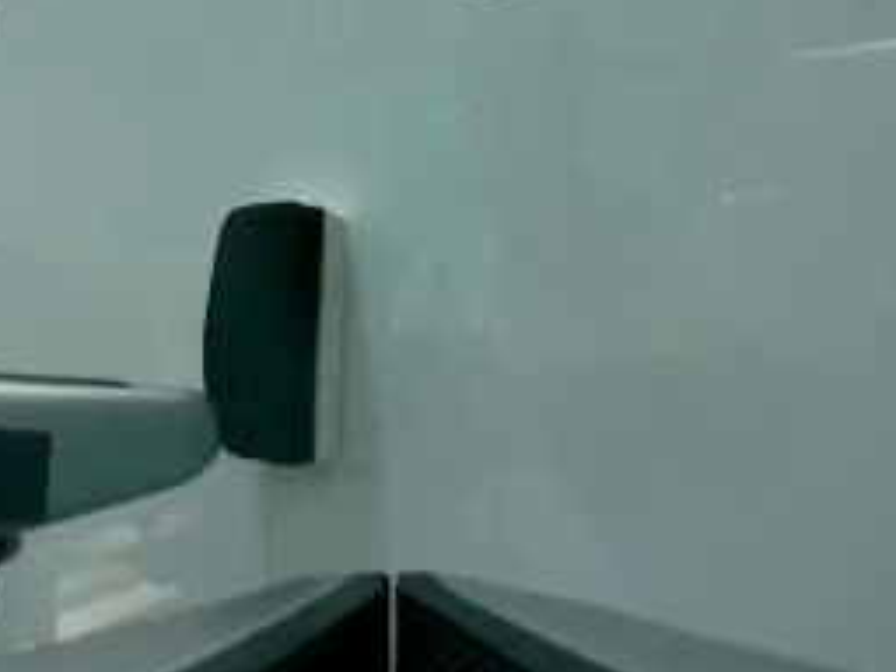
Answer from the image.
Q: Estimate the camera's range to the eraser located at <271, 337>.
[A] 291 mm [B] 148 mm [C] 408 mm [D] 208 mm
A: D
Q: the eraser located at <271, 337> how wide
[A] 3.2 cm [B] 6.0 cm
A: B
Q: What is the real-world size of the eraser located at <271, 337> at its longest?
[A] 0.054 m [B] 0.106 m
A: B
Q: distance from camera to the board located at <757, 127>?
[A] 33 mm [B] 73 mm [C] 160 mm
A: C
